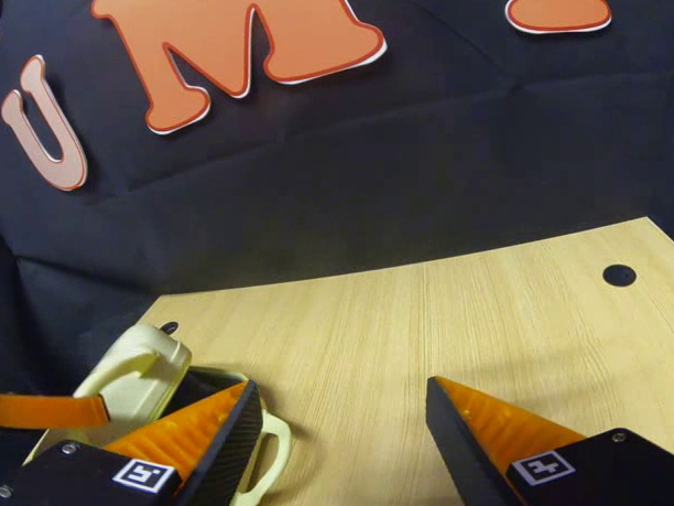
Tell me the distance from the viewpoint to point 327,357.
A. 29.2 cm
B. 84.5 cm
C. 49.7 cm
C
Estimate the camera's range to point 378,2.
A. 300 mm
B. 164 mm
A
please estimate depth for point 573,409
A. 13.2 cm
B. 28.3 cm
B
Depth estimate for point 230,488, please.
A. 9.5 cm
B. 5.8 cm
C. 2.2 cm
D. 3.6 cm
A
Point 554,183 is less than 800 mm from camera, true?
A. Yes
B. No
A
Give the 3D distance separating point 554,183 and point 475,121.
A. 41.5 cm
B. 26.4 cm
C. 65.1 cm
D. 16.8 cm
D
